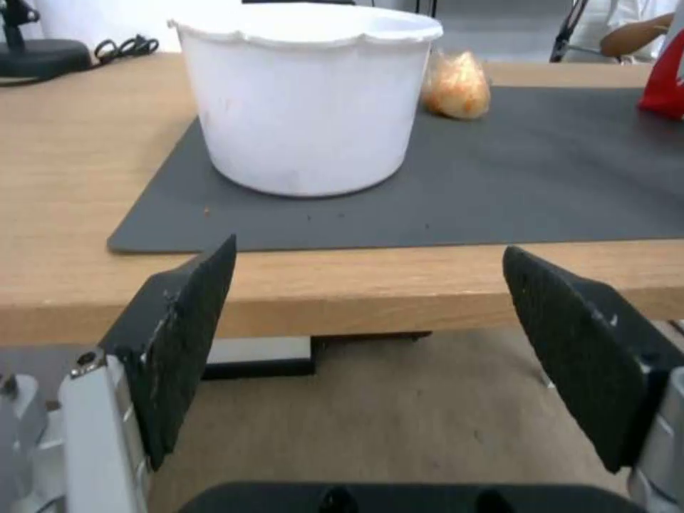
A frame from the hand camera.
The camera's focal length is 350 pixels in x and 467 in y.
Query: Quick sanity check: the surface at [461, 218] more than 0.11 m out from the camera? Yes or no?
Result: yes
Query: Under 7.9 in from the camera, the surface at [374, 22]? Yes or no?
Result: no
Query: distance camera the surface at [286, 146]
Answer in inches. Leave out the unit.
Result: 10
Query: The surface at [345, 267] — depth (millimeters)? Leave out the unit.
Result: 224
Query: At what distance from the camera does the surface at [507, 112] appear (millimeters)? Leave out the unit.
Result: 473
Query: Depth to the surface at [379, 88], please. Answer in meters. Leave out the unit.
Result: 0.25
